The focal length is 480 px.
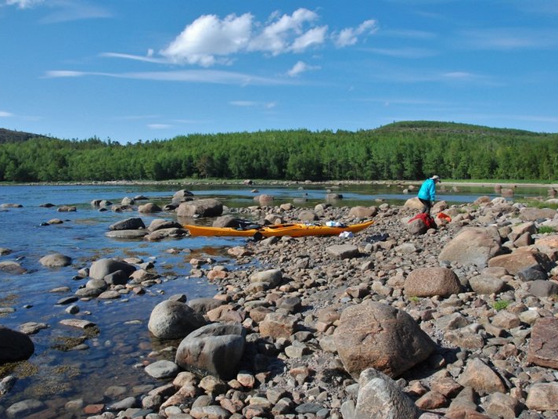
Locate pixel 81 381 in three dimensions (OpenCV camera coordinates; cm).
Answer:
(-324, 283, 785)

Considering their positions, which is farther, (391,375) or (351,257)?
(351,257)

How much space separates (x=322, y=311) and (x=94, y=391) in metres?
4.46

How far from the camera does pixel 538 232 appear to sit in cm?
1492

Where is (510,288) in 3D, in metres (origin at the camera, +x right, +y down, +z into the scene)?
(4.72, 1.61, 9.78)

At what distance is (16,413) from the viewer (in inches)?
270

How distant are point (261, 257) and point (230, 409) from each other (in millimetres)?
11691

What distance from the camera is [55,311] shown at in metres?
11.7

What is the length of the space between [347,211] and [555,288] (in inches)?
1053

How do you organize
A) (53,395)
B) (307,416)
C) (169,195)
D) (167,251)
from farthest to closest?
(169,195) > (167,251) > (53,395) > (307,416)

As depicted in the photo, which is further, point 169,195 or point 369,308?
point 169,195

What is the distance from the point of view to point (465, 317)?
8419 millimetres

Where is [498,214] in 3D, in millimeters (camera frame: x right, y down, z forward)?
(10432, 262, 22761)

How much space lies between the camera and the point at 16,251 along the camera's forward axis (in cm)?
2109

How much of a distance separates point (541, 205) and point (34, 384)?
2462 cm

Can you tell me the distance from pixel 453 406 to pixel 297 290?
656cm

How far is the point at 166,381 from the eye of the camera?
7.83 metres

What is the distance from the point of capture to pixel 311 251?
18333mm

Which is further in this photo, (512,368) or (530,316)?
(530,316)

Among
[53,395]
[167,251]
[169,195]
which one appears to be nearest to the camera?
[53,395]

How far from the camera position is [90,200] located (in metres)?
58.0

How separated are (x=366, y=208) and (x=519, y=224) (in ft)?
52.2

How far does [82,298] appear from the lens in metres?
12.7
